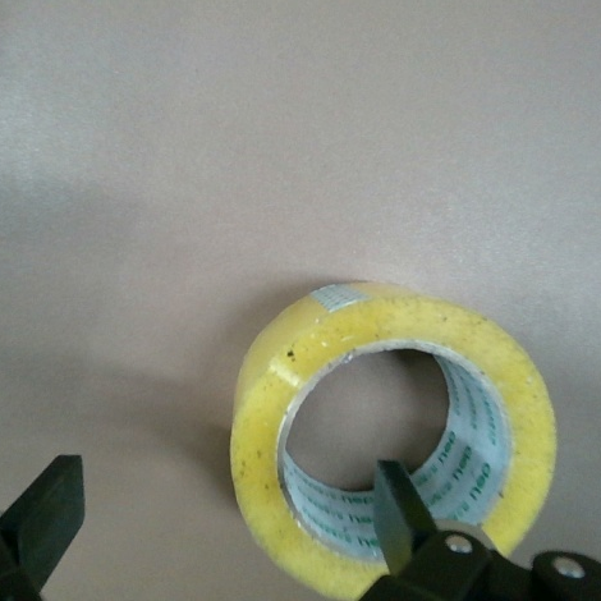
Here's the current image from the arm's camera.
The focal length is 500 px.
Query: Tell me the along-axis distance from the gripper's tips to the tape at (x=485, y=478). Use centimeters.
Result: 1.3cm.
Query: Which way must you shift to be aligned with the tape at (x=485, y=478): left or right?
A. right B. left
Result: A
